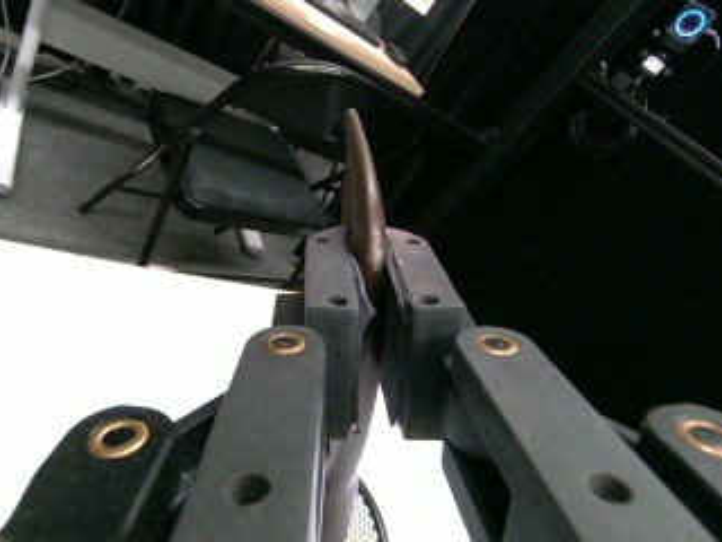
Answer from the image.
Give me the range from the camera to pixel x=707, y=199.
103.3 centimeters.
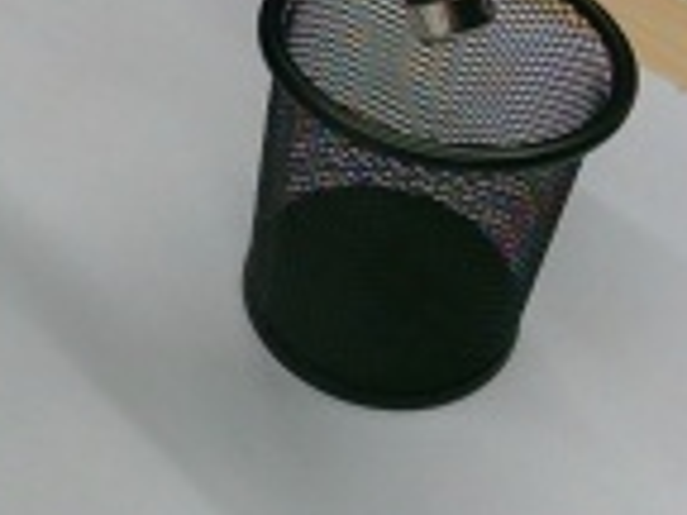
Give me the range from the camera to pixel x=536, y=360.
31.2 centimeters.
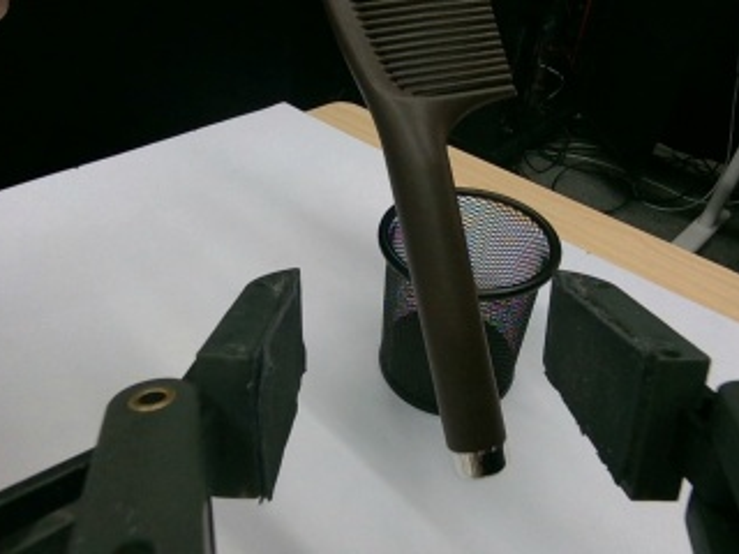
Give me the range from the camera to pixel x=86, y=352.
31.4 centimeters.
